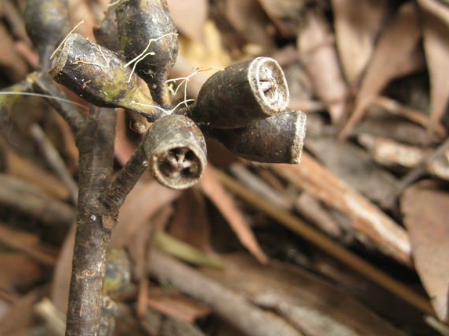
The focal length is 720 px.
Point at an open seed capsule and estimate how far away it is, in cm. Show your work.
Pixel: (99, 77)
Edge pixels: (57, 50), (159, 114)
Size in pixels = √((159 - 57)² + (114 - 50)²) = 120 px
Physical size ≈ 1.5 cm
Distance from the camera = focal length × physical size / size in pixels = 720 × 1.5 / 120 = 9.0 cm
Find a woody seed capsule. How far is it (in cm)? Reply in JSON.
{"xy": [148, 38], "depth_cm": 9.4}
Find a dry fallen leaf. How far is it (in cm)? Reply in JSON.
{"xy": [438, 16], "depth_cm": 16.1}
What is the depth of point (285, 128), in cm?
9.2
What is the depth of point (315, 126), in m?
0.168
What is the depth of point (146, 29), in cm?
9.4
